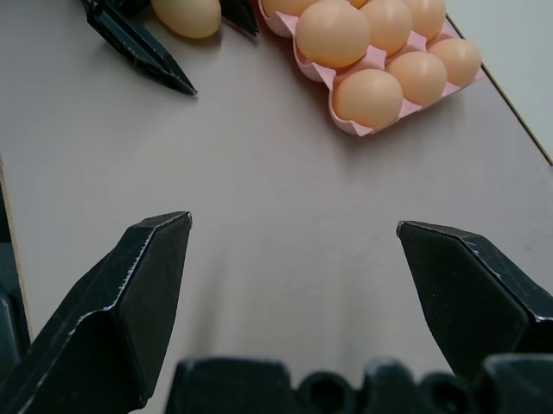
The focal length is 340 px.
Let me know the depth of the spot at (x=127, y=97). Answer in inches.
8.3in.

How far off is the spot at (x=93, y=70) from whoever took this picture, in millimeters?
212mm.

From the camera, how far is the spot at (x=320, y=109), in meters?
0.244m.

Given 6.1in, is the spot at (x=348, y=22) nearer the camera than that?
No.

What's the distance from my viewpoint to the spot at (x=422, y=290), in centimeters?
9.1cm.

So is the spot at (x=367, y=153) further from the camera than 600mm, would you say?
No.

